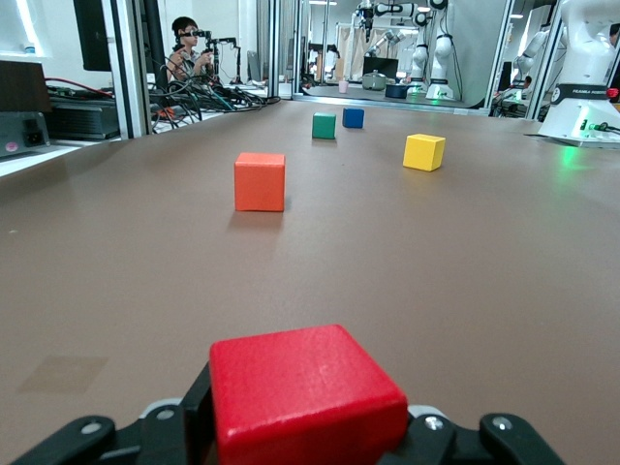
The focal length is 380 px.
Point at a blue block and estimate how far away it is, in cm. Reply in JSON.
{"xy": [352, 115], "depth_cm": 102.3}
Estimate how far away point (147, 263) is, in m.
0.27
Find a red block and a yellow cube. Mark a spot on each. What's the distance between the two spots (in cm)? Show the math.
Red block: pixel (302, 397), depth ≈ 9.8 cm
Yellow cube: pixel (422, 149), depth ≈ 59.0 cm
Gap in the image plane ≈ 25.1 cm
Depth gap = 59.0 - 9.8 = 49.2 cm
Straight-line distance = sqrt(gap in the image plane^2 + depth gap^2) = sqrt(25.1^2 + 49.2^2) = 55.2 cm
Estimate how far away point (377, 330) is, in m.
0.21
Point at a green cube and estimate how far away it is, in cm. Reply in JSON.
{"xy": [324, 121], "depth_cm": 81.7}
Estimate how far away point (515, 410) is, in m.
0.17
